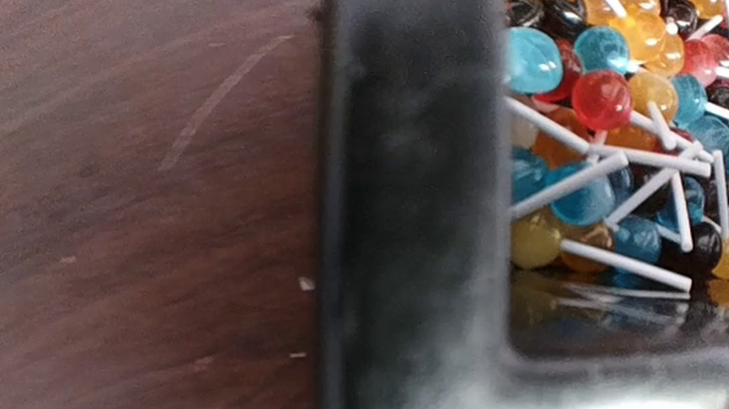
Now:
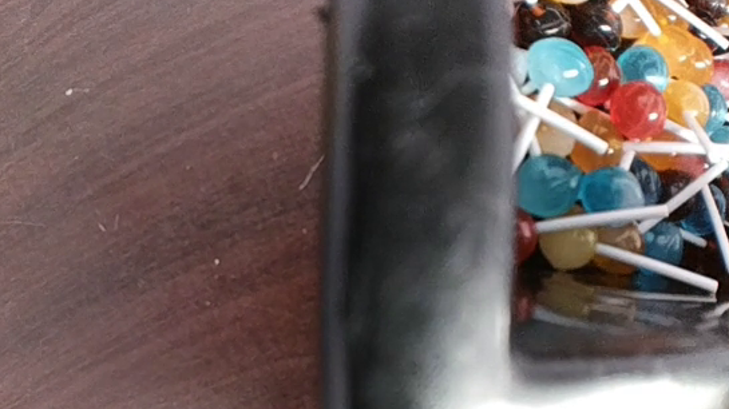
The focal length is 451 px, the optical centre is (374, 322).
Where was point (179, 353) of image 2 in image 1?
[34, 368]
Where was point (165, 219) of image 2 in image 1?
[12, 211]
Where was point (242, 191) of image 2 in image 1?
[98, 175]
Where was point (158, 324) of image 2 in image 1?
[9, 335]
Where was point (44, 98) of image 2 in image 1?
out of view
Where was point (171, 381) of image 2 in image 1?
[28, 401]
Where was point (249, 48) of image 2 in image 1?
[117, 5]
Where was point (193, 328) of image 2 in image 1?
[46, 338]
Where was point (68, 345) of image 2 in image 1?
out of view
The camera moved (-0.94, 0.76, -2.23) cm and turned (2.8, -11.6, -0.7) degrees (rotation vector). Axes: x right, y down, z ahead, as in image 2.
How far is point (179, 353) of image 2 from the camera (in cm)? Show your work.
Match in image 1: (34, 368)
Lens distortion: too large to triangulate
Depth by eye ≈ 14.5 cm
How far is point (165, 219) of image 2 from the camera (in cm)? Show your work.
Match in image 1: (12, 211)
Lens distortion: too large to triangulate
Depth by eye ≈ 13.9 cm
